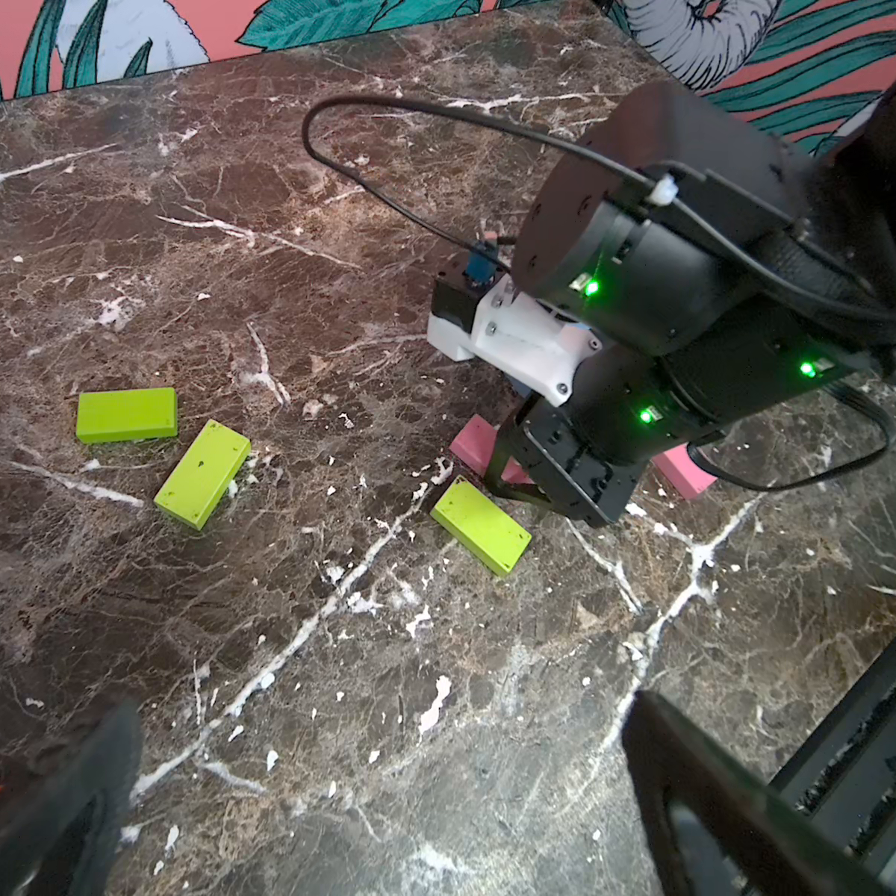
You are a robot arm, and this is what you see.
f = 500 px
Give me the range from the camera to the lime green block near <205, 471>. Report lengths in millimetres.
314 mm
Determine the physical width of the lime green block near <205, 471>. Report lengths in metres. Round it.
0.03 m
